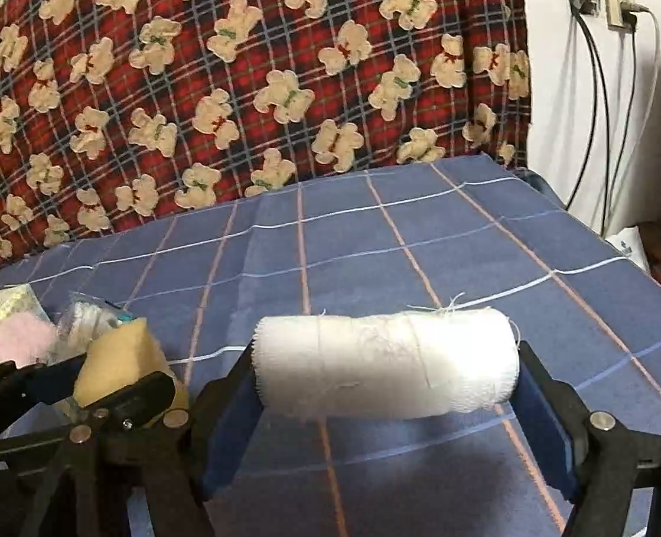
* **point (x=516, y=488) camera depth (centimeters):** 12
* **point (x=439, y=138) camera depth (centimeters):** 47
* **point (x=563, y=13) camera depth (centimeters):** 37
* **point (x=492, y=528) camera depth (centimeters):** 11
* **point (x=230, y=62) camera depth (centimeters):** 39
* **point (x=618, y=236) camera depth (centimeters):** 56
